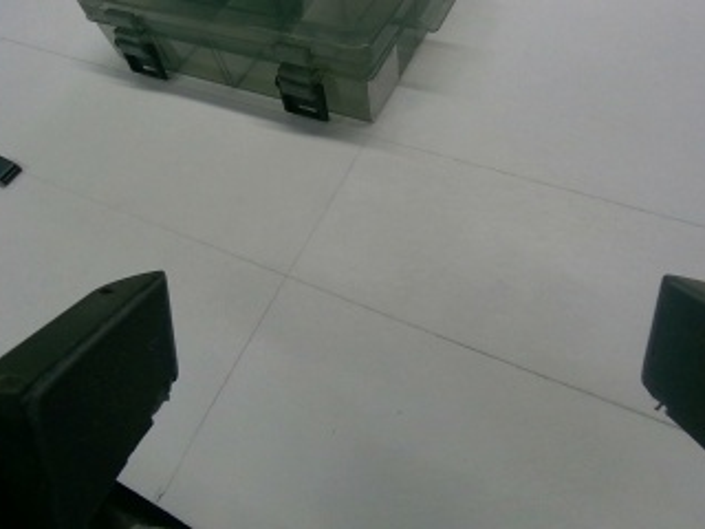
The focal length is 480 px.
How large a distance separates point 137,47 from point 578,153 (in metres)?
0.258

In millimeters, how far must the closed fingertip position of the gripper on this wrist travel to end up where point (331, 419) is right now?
103

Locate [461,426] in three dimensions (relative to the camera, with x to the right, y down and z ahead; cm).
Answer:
(4.3, 6.4, 18.8)

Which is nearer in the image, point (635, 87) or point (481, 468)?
point (481, 468)

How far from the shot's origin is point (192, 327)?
0.741 feet

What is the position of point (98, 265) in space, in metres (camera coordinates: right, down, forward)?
(-0.132, 0.001, 0.250)

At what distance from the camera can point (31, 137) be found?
304 mm

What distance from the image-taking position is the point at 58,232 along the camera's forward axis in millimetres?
265

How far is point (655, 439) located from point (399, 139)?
181 mm

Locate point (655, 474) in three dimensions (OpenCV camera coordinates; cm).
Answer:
(11.0, 7.7, 17.0)

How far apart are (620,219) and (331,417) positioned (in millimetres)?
159

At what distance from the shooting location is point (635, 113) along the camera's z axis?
0.812 feet

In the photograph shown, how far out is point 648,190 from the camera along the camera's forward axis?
0.224m

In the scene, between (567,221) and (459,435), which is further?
(567,221)

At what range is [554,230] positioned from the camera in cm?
22.2

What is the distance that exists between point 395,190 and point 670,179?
0.133 meters

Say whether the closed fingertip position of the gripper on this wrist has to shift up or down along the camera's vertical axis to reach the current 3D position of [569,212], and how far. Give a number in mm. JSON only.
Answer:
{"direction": "up", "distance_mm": 33}

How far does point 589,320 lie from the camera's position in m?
0.200

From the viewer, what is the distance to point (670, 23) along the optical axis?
10.81 inches

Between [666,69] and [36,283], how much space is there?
358mm

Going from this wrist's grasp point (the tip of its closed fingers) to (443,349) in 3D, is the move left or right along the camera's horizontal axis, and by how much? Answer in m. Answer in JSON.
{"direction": "right", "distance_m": 0.028}

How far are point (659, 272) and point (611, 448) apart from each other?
8.1cm

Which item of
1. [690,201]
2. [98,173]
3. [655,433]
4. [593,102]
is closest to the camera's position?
[655,433]

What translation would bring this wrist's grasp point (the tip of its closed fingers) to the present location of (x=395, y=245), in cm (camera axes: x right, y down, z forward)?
(1.0, -1.7, 11.8)

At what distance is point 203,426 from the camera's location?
20.3 cm

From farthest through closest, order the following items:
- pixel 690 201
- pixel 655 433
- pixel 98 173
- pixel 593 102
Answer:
pixel 98 173 > pixel 593 102 > pixel 690 201 > pixel 655 433
